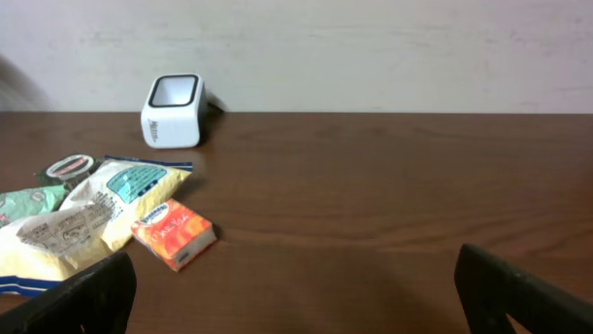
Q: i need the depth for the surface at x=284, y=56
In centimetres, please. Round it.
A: Around 56 centimeters.
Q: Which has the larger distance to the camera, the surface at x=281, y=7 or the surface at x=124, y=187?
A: The surface at x=281, y=7.
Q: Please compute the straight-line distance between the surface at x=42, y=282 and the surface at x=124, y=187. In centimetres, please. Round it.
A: Around 12 centimeters.
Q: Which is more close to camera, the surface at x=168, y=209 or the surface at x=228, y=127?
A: The surface at x=168, y=209.
